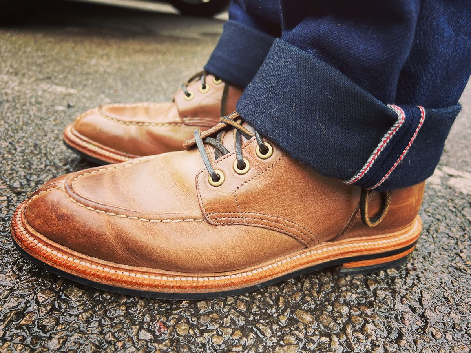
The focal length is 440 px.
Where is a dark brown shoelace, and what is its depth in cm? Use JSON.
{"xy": [223, 150], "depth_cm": 33.5}
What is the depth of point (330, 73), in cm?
29.5
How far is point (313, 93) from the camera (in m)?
0.30
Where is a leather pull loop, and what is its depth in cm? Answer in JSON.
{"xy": [379, 214], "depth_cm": 35.5}
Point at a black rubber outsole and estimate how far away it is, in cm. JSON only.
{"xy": [226, 292], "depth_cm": 33.2}
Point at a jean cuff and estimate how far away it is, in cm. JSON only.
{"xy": [342, 122], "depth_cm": 30.2}
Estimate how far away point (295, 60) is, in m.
0.31
